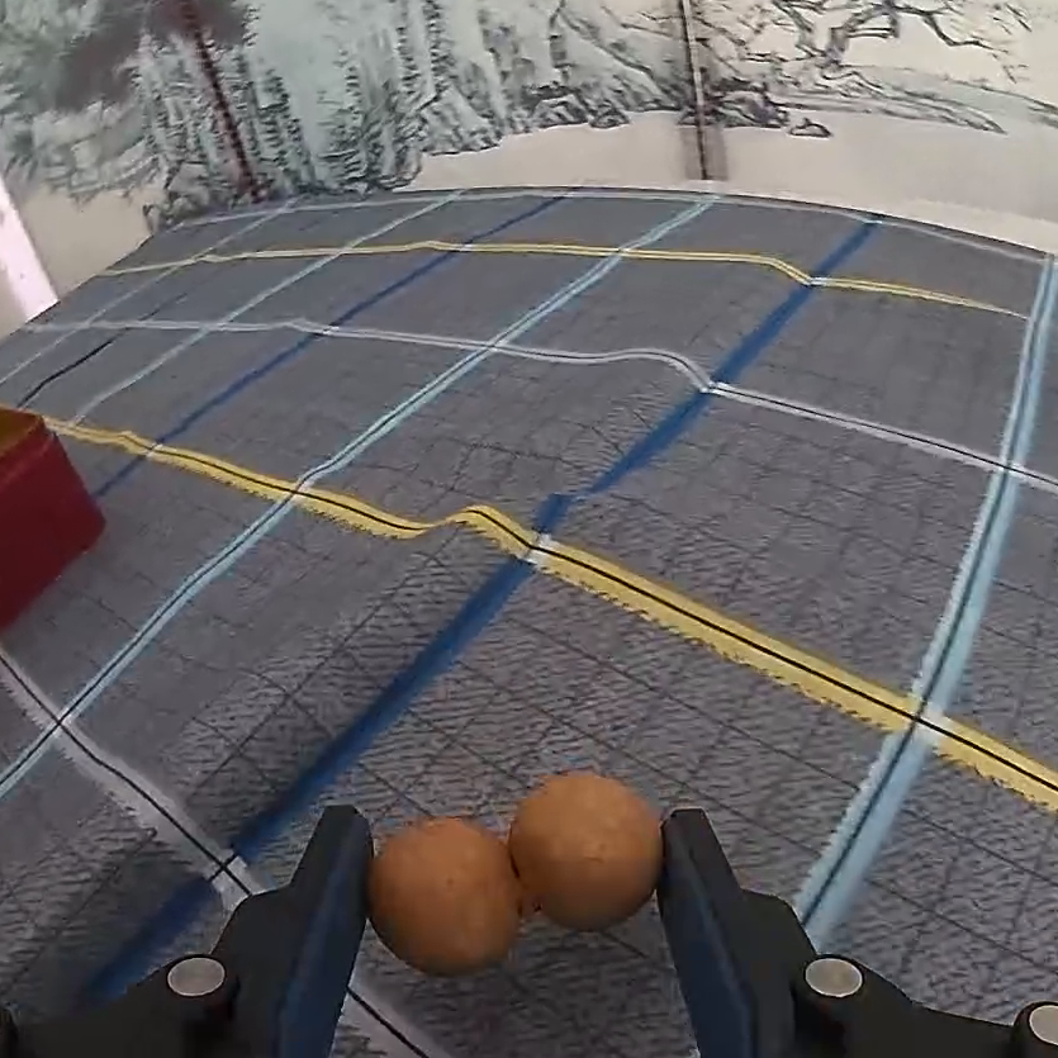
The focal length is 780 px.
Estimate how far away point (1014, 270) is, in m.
0.30
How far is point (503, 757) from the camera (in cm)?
16.7
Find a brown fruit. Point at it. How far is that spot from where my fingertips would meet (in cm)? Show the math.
Where the fingertips would meet: at (516, 838), depth: about 12.9 cm
Brown fruit: at (587, 836), depth: about 11.0 cm
Ahead = object depth - fingertip depth = 11.0 - 12.9 = -1.9 cm
Right of the fingertips: about 1.0 cm
Down from the fingertips: about -0.5 cm
Total distance = sqrt(ahead^2 + right^2 + down^2) = sqrt((-1.9)^2 + 1.0^2 + (-0.5)^2) = 2.2 cm
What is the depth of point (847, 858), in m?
0.13
